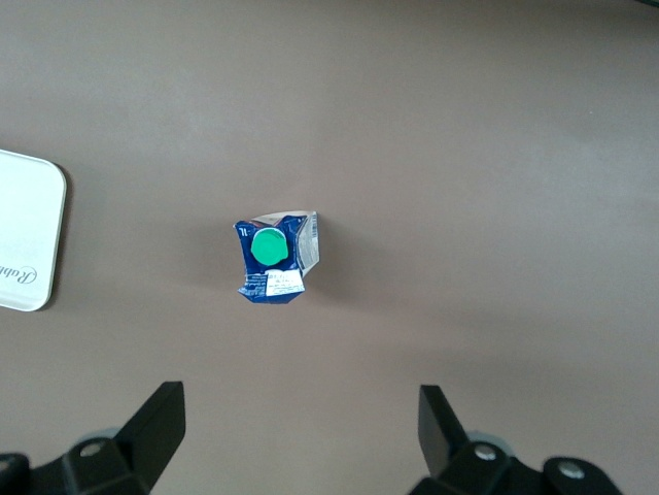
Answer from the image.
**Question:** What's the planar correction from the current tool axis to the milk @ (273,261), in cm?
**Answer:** Move the gripper 4.0 cm to the left and 2.6 cm up.

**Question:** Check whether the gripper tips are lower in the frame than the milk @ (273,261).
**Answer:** Yes.

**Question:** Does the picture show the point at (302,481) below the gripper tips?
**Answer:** Yes.

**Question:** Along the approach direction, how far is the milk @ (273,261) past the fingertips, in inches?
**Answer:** 7.9 in forward.

